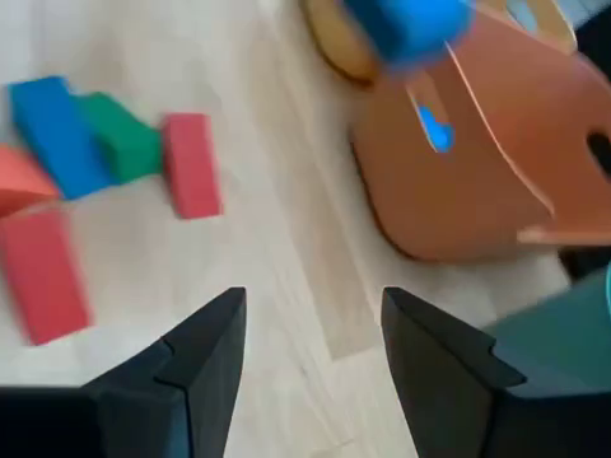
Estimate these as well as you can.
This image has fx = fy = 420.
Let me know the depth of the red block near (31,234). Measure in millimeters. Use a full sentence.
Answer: The distance from the camera to the red block near (31,234) is 186 millimeters.
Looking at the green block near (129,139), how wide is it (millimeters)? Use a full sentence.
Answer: Measured across, the green block near (129,139) comes to 27 millimeters.
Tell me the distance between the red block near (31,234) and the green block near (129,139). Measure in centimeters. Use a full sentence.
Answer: A straight line from the red block near (31,234) to the green block near (129,139) would be 7.6 centimeters long.
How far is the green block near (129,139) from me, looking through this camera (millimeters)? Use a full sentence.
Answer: Looking through the camera, the green block near (129,139) is about 232 millimeters away.
